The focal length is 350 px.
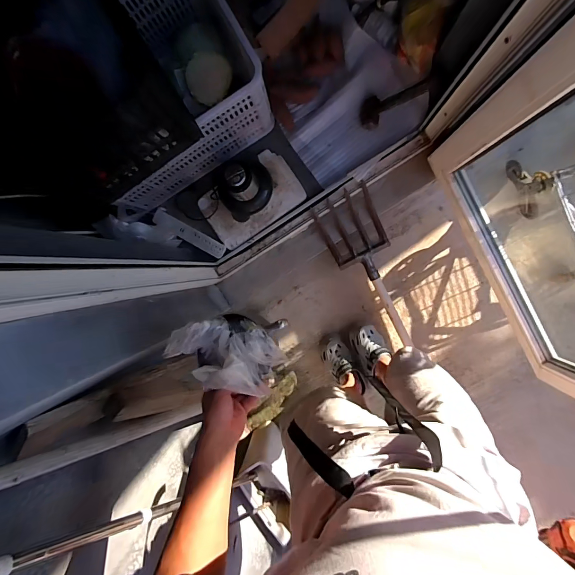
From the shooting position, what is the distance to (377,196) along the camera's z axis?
1.16 m

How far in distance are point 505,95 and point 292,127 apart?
62.0cm

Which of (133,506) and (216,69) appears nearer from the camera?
(133,506)

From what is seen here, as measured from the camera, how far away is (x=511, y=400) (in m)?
1.24

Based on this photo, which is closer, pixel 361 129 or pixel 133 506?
pixel 133 506

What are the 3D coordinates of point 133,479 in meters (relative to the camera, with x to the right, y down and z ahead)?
(-0.330, 0.411, 0.746)

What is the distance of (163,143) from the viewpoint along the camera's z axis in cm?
79.9

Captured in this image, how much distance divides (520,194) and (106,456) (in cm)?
138.3

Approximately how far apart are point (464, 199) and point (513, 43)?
1.411 feet

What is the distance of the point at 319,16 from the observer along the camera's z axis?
1.04 m

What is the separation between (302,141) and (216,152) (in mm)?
276

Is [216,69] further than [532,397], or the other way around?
[532,397]

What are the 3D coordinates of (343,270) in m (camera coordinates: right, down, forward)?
(0.198, -0.061, 1.233)

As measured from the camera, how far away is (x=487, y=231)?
101.0cm

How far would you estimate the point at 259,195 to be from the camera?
3.382 feet

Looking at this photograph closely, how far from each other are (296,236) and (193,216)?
0.34 meters

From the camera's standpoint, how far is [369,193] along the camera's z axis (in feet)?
3.71

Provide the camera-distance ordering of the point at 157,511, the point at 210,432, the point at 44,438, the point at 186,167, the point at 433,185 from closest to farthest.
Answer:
1. the point at 210,432
2. the point at 44,438
3. the point at 157,511
4. the point at 186,167
5. the point at 433,185

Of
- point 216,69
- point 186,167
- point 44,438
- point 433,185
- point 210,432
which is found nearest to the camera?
point 210,432

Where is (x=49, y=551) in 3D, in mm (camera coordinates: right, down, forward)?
(-343, 381, 503)

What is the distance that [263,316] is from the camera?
1231mm

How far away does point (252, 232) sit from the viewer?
1.12 metres

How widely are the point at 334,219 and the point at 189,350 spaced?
0.73 m
